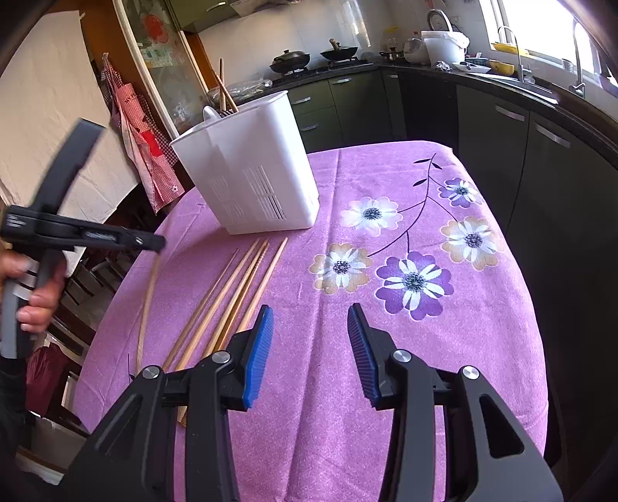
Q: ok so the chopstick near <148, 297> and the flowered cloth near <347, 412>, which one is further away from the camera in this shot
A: chopstick
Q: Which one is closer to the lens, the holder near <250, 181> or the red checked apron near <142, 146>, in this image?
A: holder
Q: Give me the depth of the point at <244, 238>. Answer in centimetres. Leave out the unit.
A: 31.9
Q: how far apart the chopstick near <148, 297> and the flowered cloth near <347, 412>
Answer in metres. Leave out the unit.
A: 0.316
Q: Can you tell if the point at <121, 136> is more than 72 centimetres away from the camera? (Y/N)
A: Y
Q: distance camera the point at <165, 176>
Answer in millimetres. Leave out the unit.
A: 1084
